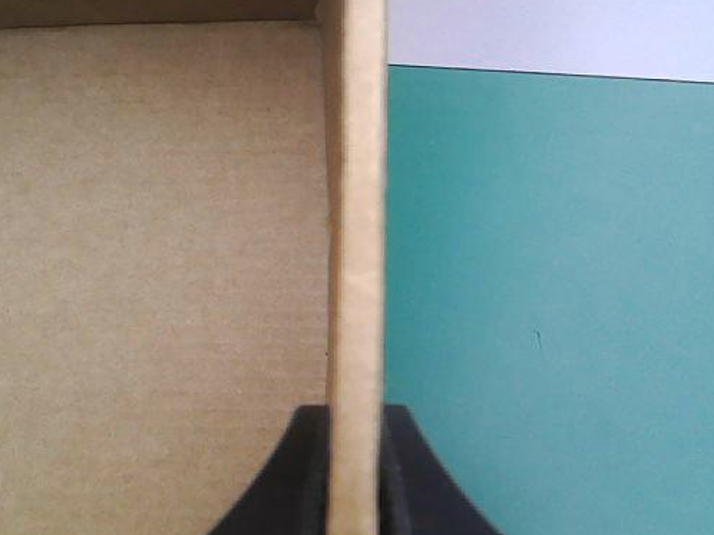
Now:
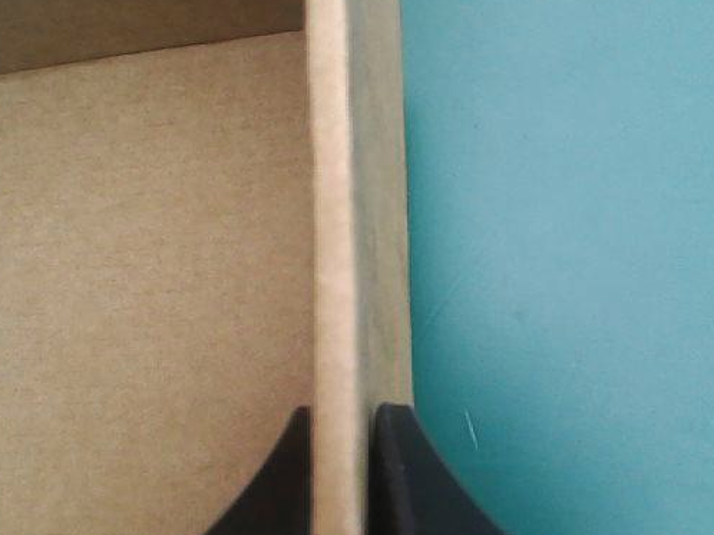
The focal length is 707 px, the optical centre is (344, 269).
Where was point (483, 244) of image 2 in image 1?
hidden
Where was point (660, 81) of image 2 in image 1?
[481, 370]
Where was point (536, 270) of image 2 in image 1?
hidden
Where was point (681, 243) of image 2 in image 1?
[489, 456]
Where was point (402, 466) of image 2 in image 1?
on the gripper
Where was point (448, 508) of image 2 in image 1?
on the gripper
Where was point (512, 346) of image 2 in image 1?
hidden
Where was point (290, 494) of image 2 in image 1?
on the gripper
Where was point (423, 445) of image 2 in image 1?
on the gripper
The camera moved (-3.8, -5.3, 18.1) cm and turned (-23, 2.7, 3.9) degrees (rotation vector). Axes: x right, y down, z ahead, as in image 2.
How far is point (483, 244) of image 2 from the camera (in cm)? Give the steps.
In image 1: hidden, so can't triangulate
Depth by eye ≈ 21.7 cm
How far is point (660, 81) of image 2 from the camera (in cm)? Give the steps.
In image 1: (481, 370)
Lens distortion: small
Corrected for the turn = (481, 370) rotated by (23, -2.7, -3.9) degrees = (446, 73)
Parallax in x = 446 - 660 = -214 px
Pixels from centre = 446 - 344 = 102 px
Depth = (focal length * move right - pixels from centre * move ahead) / parallax = (707 * (-3.8) - 102 * 18.1) / (-214) = (-2686.6 - 1846.2) / (-214) = -4532.8 / (-214) = 21.2 cm
